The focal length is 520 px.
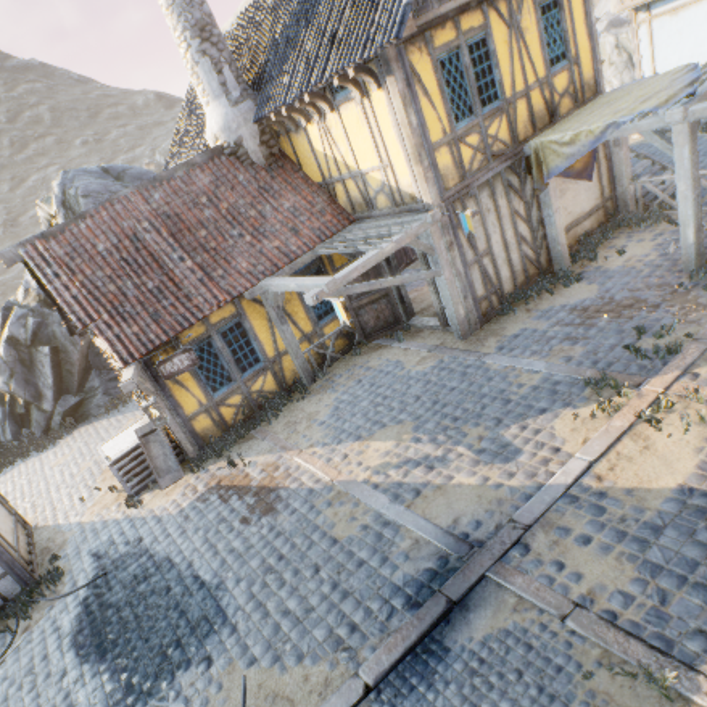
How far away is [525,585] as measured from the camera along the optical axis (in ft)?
20.0

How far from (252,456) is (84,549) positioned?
164 inches

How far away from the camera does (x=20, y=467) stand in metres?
16.1

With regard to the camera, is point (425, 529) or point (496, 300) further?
point (496, 300)

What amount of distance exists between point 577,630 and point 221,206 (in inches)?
441

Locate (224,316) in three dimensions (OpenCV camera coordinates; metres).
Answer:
(-3.01, -0.81, 11.83)

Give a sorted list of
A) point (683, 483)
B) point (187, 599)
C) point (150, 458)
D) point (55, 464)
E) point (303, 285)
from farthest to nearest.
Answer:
point (55, 464), point (150, 458), point (303, 285), point (187, 599), point (683, 483)

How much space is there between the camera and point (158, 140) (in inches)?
3172

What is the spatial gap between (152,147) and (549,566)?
8494cm

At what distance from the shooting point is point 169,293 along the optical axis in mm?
11261

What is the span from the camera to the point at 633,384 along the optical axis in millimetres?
8665

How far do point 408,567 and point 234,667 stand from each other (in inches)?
107

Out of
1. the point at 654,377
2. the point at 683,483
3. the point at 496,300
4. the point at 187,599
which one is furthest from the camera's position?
the point at 496,300

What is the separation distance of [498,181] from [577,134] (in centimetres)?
161

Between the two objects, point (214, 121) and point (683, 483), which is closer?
point (683, 483)

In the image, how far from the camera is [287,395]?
13.0 meters

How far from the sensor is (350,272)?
393 inches

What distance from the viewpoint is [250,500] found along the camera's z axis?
9.63 meters

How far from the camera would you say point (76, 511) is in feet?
38.9

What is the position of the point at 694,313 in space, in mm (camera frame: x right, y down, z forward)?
(5845, -608, 9787)

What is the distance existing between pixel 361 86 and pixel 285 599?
31.1ft

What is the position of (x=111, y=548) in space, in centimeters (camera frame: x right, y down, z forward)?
(-504, 407, 987)

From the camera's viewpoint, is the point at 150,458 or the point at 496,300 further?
the point at 496,300
